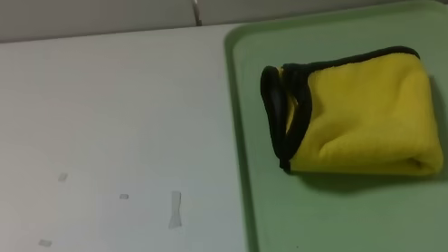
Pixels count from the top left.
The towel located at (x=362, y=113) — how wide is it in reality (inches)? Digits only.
5.8

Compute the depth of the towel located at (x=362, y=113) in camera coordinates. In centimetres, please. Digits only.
49.2

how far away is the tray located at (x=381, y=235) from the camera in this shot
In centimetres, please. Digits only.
46.0

